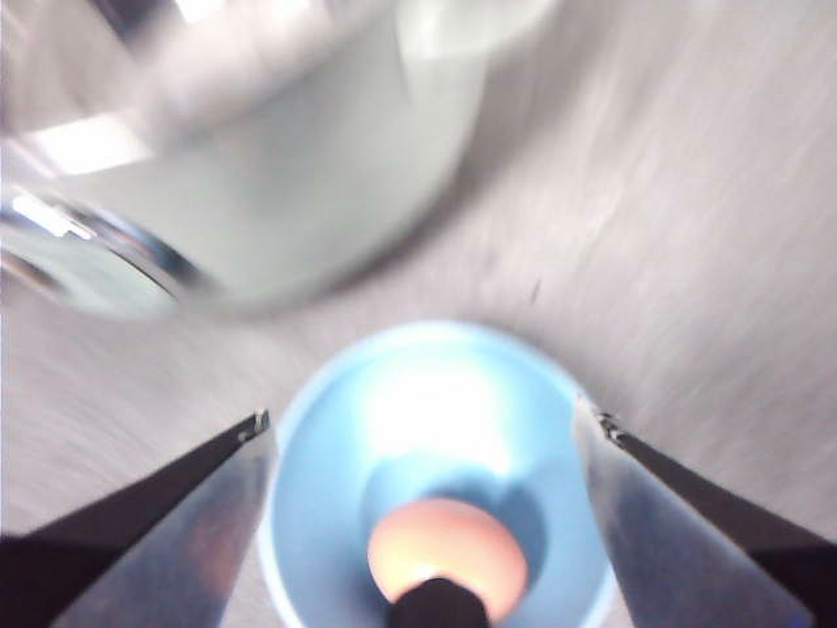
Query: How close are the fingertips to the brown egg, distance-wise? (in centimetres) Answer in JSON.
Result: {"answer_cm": 9.1}
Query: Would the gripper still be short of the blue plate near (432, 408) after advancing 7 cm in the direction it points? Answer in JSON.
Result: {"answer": true}
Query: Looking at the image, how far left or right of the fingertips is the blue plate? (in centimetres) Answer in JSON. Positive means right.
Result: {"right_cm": 0.2}
